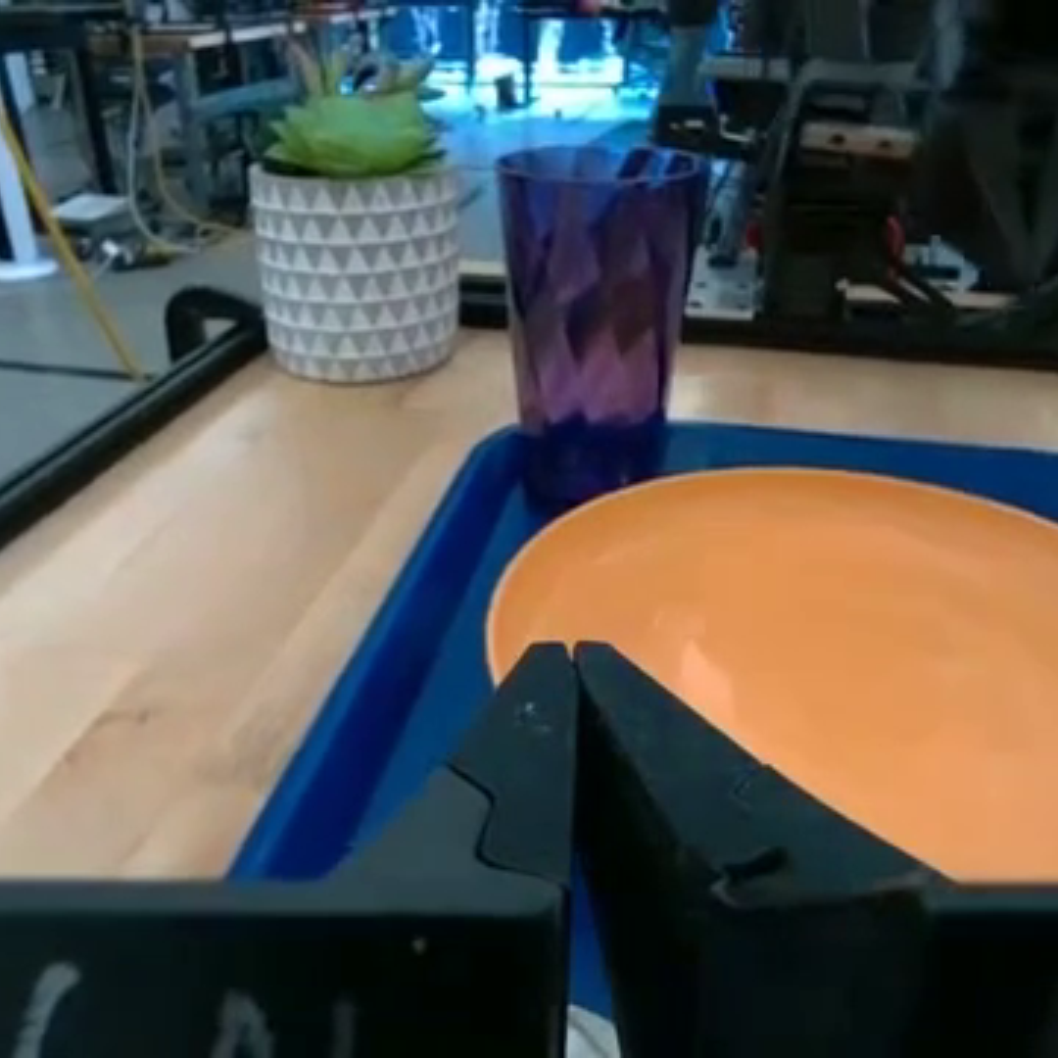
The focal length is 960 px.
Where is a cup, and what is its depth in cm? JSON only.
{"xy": [603, 207], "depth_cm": 38.6}
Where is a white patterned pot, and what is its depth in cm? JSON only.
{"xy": [357, 236], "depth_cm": 57.3}
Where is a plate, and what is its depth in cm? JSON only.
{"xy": [983, 680], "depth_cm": 34.0}
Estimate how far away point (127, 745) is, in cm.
34.3
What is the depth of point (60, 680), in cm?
37.4
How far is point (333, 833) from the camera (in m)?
0.297
